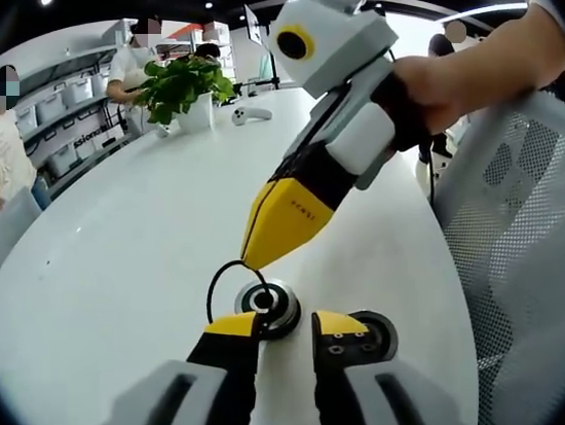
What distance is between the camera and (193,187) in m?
0.32

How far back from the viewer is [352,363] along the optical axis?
0.219ft

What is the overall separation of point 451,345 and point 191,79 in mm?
807

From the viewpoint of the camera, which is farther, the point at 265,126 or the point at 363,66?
the point at 265,126

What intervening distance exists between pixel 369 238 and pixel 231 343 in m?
0.16

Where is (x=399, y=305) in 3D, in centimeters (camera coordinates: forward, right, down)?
(13.1, 8.4, 6.8)

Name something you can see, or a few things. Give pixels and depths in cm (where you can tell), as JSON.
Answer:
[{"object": "metal wheel", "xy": [268, 307], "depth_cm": 12.7}, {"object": "thin black rubber ring", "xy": [224, 278]}]

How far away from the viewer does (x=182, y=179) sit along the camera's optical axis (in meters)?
0.36

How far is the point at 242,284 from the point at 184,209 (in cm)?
16.0

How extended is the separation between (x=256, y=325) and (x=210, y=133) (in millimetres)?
642

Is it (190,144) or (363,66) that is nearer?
(363,66)

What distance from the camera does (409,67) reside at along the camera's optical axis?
98 mm

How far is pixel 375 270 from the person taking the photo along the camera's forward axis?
0.16m

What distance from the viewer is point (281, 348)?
12.1 centimetres

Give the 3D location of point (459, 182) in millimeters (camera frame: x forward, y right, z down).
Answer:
(187, 204, -36)

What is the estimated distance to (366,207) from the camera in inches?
8.94

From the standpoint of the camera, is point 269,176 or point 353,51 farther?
point 269,176

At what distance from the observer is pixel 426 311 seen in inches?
4.73
